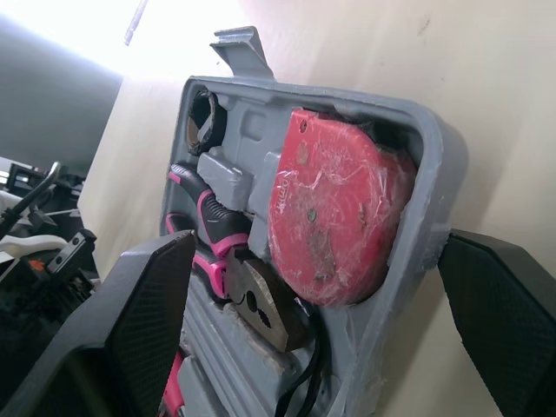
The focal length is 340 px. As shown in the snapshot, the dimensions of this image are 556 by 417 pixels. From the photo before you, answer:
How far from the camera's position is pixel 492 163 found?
98 millimetres

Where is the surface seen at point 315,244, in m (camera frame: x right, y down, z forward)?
(0.011, 0.012, 0.109)

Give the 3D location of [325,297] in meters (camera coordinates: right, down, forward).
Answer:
(0.014, 0.028, 0.105)

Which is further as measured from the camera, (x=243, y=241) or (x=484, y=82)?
(x=243, y=241)

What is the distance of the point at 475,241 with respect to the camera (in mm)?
76

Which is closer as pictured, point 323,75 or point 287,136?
point 287,136

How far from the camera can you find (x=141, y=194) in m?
0.393

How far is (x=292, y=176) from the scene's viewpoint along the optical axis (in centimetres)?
12.2

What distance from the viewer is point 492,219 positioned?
9.4cm

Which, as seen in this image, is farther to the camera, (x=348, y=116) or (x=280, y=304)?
(x=280, y=304)

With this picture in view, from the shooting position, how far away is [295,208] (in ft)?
0.393

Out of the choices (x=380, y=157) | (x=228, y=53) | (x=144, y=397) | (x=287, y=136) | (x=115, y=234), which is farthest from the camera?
(x=115, y=234)

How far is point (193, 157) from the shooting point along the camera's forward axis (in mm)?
233

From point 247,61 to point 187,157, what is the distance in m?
0.105

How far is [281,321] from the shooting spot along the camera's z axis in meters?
0.127

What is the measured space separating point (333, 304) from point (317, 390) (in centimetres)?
3.7

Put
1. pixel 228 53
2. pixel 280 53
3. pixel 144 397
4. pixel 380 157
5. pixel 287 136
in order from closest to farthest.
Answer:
pixel 144 397 < pixel 380 157 < pixel 287 136 < pixel 228 53 < pixel 280 53

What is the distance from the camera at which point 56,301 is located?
0.853ft

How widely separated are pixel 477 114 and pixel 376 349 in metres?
0.077

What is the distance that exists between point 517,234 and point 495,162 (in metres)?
0.021

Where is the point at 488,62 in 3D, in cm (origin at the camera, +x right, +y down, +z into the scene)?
(6.6, -4.6, 10.8)

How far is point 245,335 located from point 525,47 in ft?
0.488

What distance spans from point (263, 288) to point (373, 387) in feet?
0.179
